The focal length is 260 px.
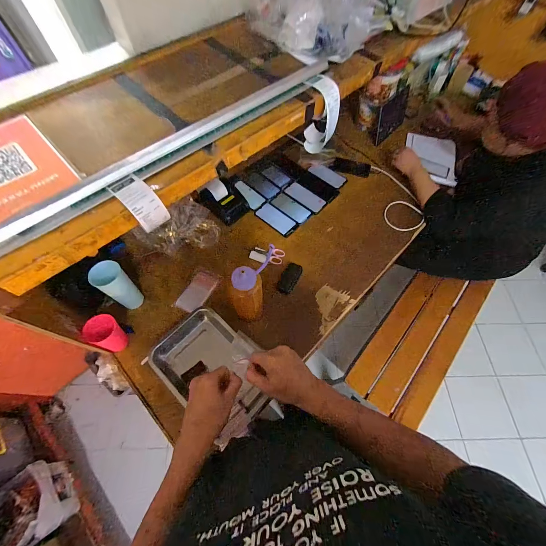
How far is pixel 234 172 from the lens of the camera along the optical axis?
3.290ft

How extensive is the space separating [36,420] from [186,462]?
1311mm

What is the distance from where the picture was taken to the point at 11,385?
1094mm

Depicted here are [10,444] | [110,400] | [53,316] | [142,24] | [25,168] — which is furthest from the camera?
[110,400]

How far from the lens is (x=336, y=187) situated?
1.02 metres

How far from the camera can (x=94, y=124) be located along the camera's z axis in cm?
54.5

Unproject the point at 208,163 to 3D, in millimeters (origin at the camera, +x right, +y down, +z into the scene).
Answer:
(-133, -225, 530)

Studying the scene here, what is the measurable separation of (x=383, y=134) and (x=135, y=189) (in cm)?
125.2

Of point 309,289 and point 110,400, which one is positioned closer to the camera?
point 309,289

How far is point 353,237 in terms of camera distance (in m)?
0.93

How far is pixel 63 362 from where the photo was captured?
4.335 feet

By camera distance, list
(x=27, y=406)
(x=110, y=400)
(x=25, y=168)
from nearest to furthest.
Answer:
1. (x=25, y=168)
2. (x=27, y=406)
3. (x=110, y=400)

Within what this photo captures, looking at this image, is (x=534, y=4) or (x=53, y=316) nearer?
(x=53, y=316)

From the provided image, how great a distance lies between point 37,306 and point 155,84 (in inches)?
25.67

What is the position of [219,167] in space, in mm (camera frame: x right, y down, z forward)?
(-114, -228, 554)

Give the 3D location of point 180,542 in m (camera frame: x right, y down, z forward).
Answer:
(-0.111, 0.323, 0.309)

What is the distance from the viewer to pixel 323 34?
715 millimetres

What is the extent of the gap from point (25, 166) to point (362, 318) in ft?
4.63

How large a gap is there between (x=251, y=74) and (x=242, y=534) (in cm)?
85.6

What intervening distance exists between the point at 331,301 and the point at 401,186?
55.4 cm

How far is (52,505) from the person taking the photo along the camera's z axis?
0.94 metres

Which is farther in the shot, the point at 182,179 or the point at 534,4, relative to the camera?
the point at 534,4

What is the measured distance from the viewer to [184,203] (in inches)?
31.75
